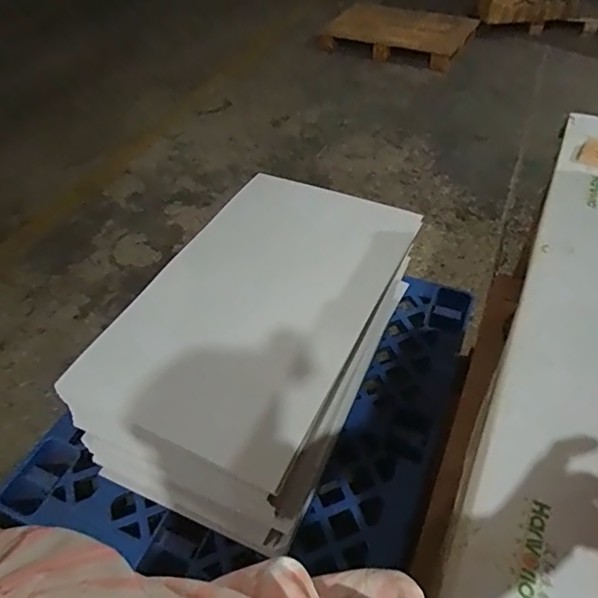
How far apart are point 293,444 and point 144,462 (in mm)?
384

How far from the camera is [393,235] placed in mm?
1261

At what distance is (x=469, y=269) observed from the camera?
192.7cm

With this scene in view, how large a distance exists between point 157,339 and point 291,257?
0.370 meters

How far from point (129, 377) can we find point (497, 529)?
79.5cm

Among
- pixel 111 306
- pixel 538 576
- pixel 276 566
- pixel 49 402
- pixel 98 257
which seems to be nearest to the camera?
pixel 276 566

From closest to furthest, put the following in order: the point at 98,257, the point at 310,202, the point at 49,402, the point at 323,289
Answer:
the point at 323,289, the point at 310,202, the point at 49,402, the point at 98,257

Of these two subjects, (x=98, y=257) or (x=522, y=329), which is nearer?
(x=522, y=329)

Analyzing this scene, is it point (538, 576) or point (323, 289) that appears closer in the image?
point (538, 576)

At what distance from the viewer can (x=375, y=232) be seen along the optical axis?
4.136ft

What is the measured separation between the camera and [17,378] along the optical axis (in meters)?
1.589

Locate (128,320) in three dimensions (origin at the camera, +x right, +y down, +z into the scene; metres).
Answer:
(-0.379, 0.047, 1.123)

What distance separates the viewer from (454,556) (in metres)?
0.491

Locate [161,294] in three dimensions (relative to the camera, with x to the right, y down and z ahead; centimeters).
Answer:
(-31.4, -0.9, 115.6)

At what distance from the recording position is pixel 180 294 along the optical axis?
1.149m

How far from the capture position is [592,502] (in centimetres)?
51.7

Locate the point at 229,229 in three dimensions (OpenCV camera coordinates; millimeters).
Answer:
(-176, -178, 1285)

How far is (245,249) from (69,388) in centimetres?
50.4

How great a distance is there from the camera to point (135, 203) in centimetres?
208.1

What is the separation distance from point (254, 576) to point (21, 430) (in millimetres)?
1350

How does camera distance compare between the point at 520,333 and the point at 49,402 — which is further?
the point at 49,402

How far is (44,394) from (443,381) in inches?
46.40

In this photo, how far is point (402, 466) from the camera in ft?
4.058
